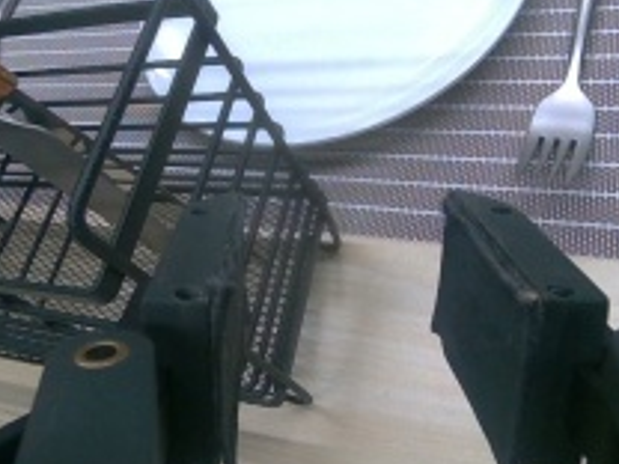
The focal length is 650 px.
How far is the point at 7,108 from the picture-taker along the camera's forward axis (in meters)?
0.208

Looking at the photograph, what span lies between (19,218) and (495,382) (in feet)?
0.924

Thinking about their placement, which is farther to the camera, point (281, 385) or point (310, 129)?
point (310, 129)

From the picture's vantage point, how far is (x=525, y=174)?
25.4 cm

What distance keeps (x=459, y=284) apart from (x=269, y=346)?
0.433ft

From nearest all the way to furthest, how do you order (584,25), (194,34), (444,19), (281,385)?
(194,34), (281,385), (584,25), (444,19)

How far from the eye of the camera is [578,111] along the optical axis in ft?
0.830

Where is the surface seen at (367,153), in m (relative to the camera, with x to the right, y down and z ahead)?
(0.025, -0.034, 0.280)

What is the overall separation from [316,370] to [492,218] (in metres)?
0.165

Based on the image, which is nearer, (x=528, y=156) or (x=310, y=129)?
(x=528, y=156)

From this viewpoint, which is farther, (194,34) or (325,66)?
(325,66)

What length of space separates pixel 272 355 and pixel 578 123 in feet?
0.482

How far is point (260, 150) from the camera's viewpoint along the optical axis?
0.935 ft

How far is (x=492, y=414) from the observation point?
85 mm

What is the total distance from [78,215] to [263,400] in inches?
4.71

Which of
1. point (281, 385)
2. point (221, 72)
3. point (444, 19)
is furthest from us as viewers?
point (221, 72)

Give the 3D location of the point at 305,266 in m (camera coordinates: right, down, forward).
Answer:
(-0.002, 0.012, 0.239)

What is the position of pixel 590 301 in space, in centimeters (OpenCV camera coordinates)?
(3.1, 0.8, 7.2)

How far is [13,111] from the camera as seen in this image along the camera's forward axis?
203 mm

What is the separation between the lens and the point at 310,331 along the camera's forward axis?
10.03 inches

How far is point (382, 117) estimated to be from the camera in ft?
0.874

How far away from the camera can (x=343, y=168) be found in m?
0.281

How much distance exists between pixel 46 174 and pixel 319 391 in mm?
124
